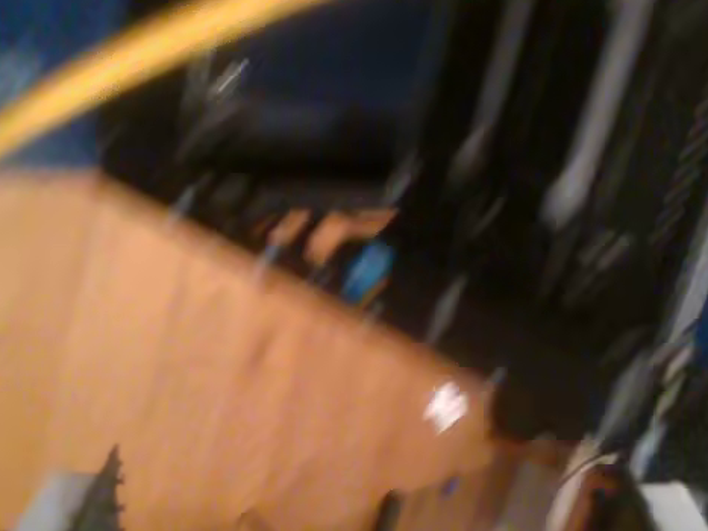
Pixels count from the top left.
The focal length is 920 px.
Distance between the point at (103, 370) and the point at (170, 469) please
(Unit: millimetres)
192 millimetres.

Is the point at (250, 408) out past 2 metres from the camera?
No.

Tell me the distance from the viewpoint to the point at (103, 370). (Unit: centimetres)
64 centimetres.

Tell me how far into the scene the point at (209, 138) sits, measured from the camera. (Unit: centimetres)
37 centimetres.

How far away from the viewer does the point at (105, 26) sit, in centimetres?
32 centimetres.

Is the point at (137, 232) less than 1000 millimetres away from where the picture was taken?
Yes.

